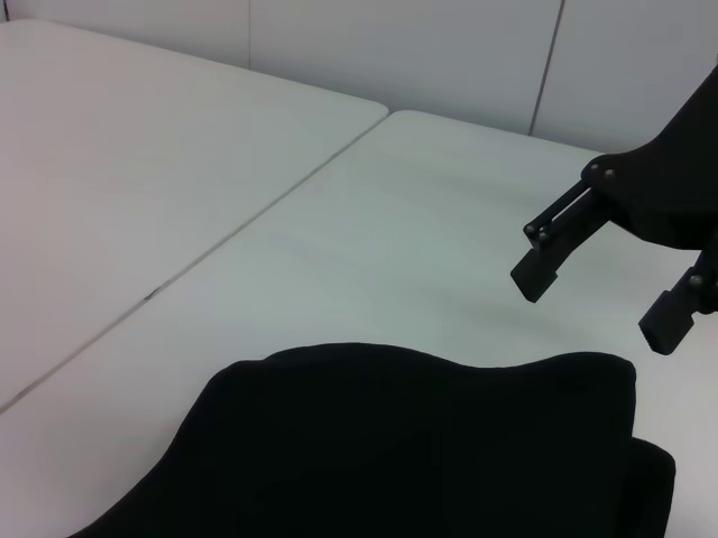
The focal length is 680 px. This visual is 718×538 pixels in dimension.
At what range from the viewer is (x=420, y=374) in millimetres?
401

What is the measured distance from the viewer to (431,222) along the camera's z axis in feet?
1.998

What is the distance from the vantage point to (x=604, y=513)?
1.058ft

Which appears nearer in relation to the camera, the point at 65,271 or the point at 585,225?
the point at 585,225

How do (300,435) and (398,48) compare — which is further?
(398,48)

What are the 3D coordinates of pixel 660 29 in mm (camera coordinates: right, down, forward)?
(327, -258, 731)

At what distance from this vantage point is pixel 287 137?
2.435ft

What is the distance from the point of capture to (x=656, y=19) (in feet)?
2.386

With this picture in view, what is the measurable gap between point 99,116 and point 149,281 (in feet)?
1.065

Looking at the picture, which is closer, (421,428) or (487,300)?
(421,428)

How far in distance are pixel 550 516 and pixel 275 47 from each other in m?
0.736

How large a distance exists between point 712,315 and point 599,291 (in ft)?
0.271

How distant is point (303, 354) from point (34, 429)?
0.151 m

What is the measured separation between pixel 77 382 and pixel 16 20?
799mm

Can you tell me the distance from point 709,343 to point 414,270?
0.216 metres

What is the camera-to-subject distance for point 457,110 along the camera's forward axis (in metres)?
0.854

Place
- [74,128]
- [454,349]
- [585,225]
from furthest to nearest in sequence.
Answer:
[74,128] → [454,349] → [585,225]

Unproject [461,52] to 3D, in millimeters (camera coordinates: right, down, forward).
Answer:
(131, -263, 818)

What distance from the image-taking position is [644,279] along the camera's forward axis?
557 millimetres

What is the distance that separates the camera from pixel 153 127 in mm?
726

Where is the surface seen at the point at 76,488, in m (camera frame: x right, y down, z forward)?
(-0.135, 0.106, 0.339)

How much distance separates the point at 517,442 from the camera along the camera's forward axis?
360 millimetres

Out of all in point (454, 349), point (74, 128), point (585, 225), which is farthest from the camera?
point (74, 128)
